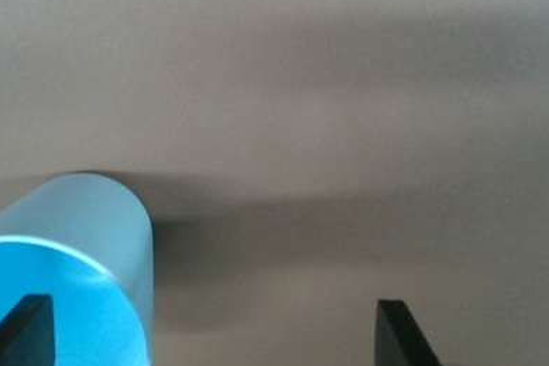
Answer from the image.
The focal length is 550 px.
Seen from my wrist camera, is the blue cup at [71, 242] above or below my line, and how far?
A. down: 2.7 centimetres
B. up: 2.7 centimetres
B
Is the blue cup at [71, 242] located on the left relative to the gripper in this image?
A. No
B. Yes
B
What's the camera depth reading for the blue cup at [71, 242]?
A. 16.0 centimetres
B. 34.6 centimetres
C. 7.4 centimetres
D. 3.4 centimetres
A
